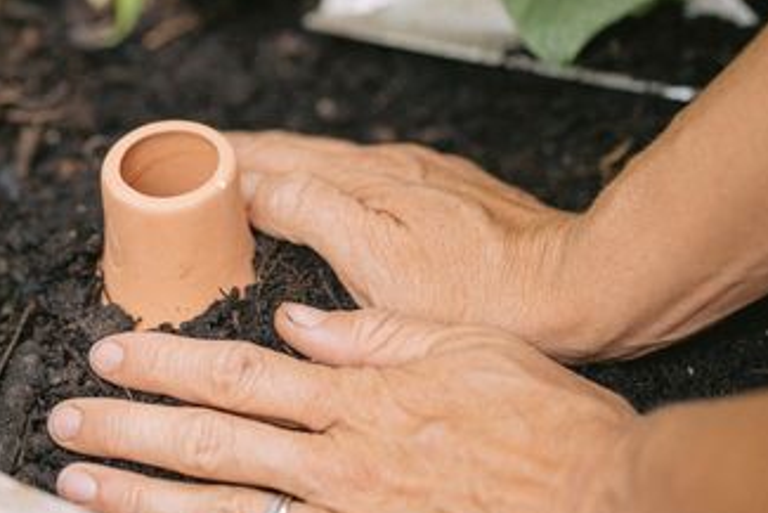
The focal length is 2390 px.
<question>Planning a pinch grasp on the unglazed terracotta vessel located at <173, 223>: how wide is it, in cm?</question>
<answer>5.9 centimetres.</answer>
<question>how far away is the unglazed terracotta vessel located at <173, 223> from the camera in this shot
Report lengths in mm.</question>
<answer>690 millimetres.</answer>
